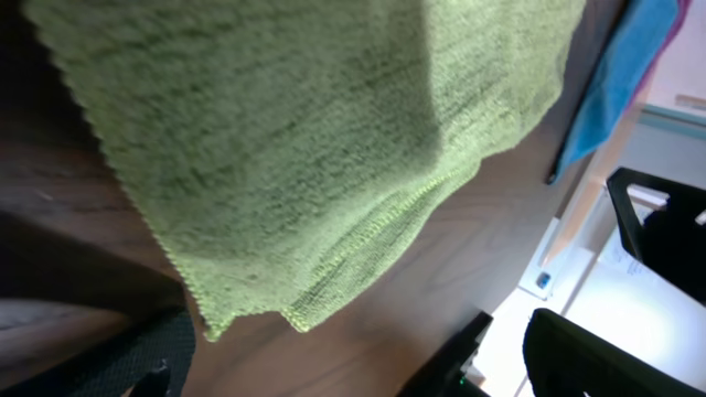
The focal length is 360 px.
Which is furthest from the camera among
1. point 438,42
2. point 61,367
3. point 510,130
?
point 510,130

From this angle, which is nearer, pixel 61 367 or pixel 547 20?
pixel 61 367

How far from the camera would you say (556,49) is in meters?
0.202

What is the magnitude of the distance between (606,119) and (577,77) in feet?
0.526

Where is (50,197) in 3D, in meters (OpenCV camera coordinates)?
(-0.055, 0.000, 0.064)

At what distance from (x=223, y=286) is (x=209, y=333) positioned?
1.9 centimetres

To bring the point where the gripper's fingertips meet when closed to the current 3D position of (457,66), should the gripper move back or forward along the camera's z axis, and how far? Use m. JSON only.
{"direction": "forward", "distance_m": 0.028}

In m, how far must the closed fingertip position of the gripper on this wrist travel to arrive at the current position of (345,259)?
0.039

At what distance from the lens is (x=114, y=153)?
0.054 meters

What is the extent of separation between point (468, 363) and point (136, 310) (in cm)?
47.6

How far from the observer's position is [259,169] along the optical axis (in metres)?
0.071

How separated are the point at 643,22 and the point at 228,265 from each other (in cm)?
54.9

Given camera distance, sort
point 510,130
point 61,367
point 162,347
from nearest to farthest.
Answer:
point 61,367 → point 162,347 → point 510,130

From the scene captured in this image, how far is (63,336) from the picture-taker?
0.252ft

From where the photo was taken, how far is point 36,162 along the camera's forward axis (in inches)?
2.37

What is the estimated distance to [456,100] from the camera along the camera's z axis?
12.6cm

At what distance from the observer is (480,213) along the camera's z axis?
12.11 inches

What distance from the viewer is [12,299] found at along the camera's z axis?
0.066m

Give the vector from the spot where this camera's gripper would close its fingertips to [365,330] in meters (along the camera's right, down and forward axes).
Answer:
(0.007, 0.046, 0.122)

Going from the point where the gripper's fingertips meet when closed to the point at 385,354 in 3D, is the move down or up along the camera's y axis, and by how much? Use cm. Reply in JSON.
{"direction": "down", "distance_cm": 8.6}

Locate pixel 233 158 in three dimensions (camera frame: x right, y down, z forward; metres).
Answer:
(-0.022, -0.007, 0.065)

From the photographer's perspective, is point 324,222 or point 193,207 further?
point 324,222

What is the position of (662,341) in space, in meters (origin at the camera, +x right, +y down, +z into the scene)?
(2.757, 1.278, 3.184)

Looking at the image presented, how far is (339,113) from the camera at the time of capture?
8.3 centimetres

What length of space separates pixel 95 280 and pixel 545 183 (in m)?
0.565

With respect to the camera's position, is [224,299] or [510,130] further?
[510,130]

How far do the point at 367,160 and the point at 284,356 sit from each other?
10.4 centimetres
